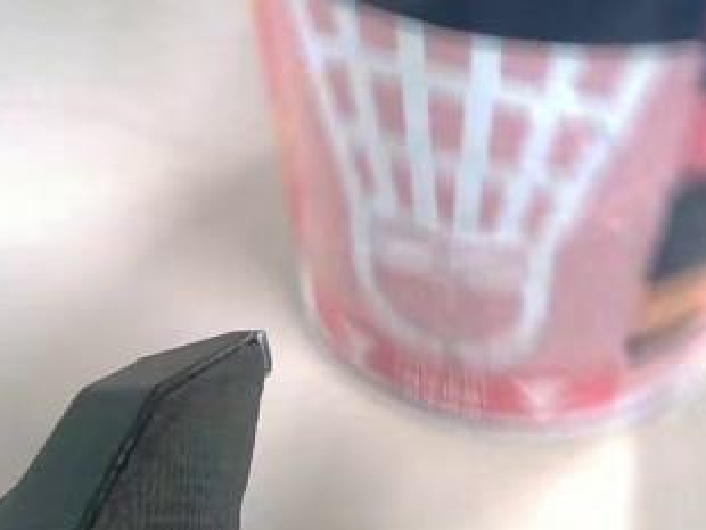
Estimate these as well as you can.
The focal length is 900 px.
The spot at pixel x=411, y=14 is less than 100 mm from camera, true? Yes.
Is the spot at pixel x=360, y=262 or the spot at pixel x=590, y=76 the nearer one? spot at pixel x=590, y=76
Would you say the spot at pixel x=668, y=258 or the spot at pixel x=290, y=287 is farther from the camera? spot at pixel x=290, y=287
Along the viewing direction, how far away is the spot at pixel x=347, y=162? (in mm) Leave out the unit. 89
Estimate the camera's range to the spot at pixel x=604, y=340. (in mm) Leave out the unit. 98
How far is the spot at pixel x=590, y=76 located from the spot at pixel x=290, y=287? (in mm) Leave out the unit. 69
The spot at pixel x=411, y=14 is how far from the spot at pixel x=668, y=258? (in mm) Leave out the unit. 37
